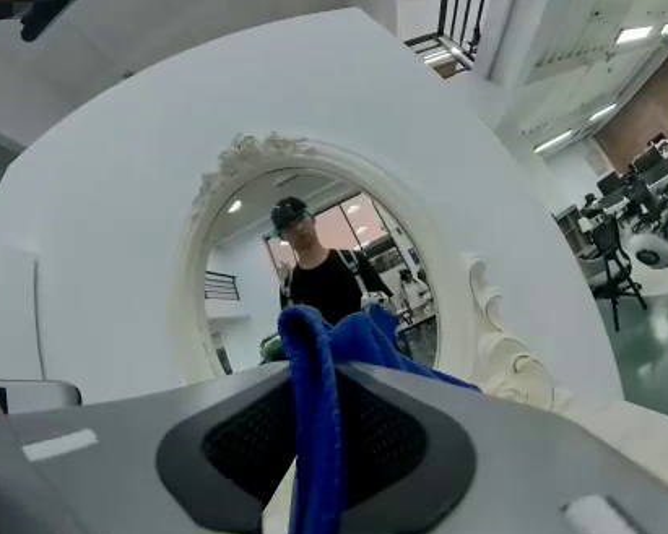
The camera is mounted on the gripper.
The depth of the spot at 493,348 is 13.5 in.
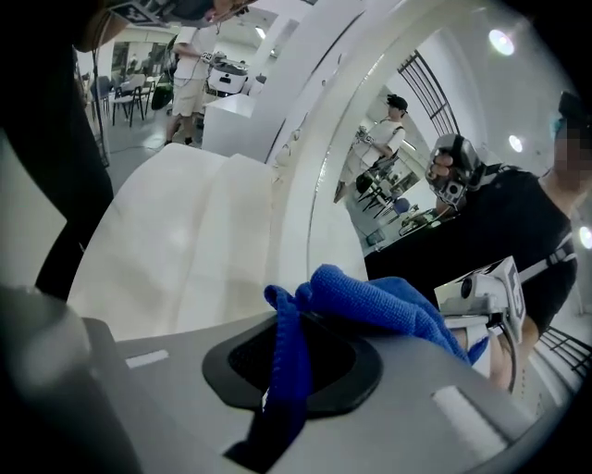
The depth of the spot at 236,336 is 2.5 in.
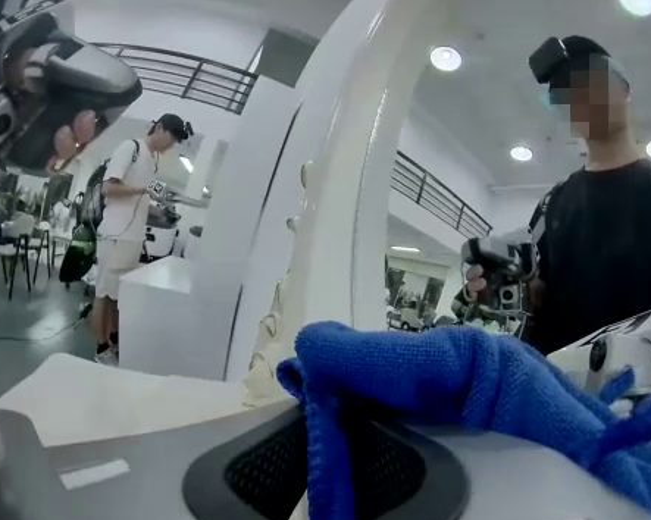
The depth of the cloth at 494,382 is 2.5 in.
